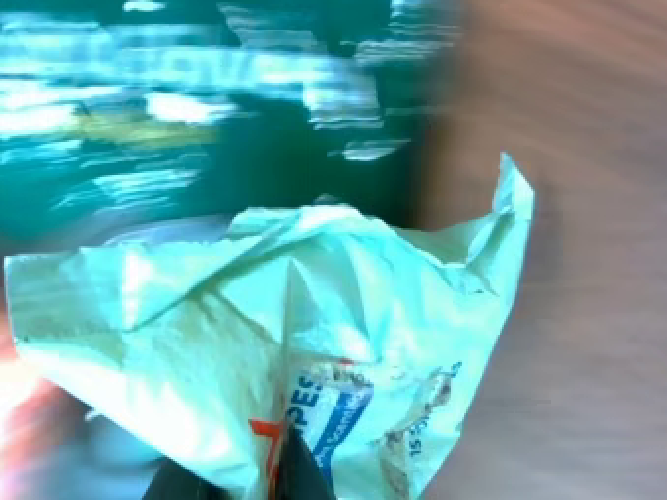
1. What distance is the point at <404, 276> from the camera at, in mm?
It's 96 millimeters away.
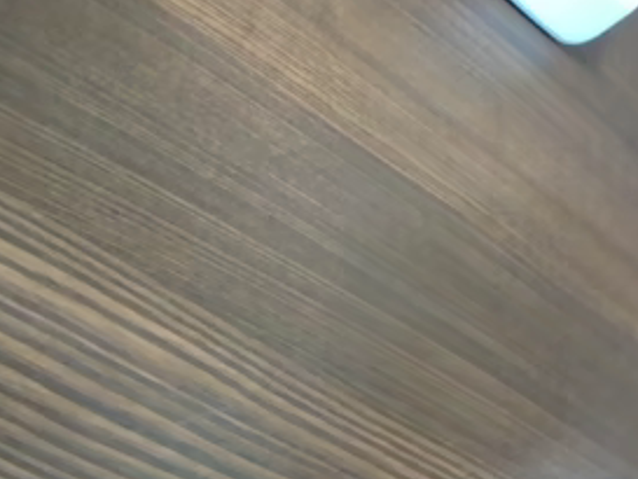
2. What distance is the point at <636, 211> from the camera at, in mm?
It's 543 millimeters away.
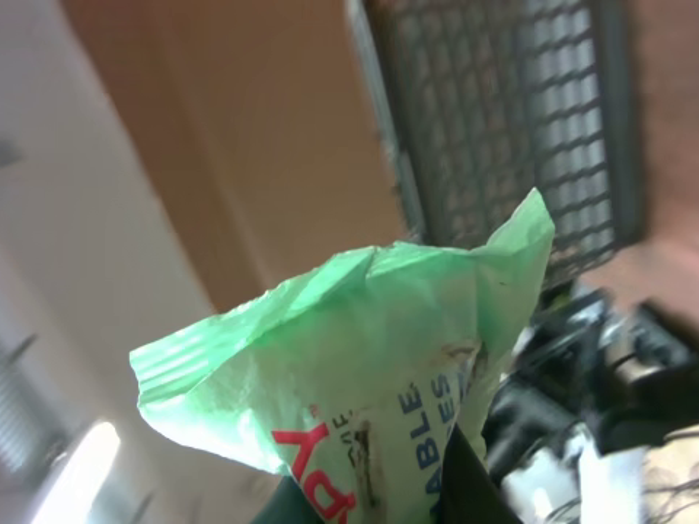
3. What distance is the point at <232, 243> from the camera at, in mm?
It's 1034 millimeters away.
